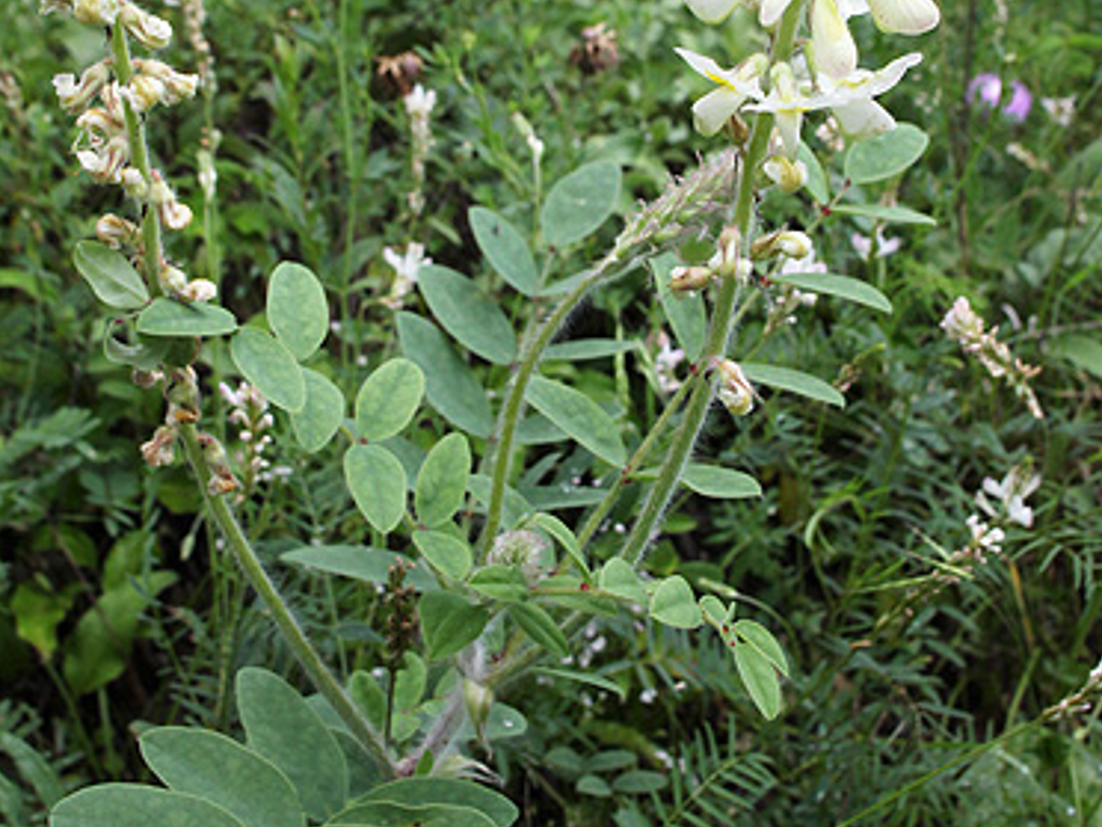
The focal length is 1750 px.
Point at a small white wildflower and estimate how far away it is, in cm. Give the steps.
Location: (990, 351)
Opposite edges: (949, 309), (1041, 416)
Size in the image = √((1041 - 949)² + (416 - 309)²) = 141 px
Physical size ≈ 3.2 cm
Depth = focal length · physical size / size in the image = 1750 · 3.2 / 141 = 39.7 cm
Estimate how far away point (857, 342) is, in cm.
45.1
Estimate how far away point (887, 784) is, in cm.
39.3
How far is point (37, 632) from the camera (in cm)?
43.0
